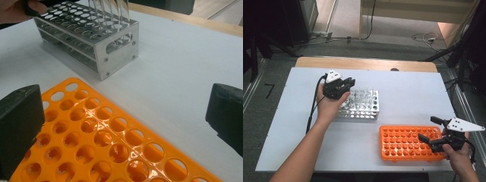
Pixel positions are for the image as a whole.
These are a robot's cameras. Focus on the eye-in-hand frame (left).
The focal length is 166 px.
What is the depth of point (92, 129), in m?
0.176
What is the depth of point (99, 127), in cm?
17.2
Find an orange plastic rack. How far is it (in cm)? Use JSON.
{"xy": [104, 139], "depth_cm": 16.7}
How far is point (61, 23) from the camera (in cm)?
32.2
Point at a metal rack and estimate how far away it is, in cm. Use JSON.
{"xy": [92, 35], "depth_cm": 27.1}
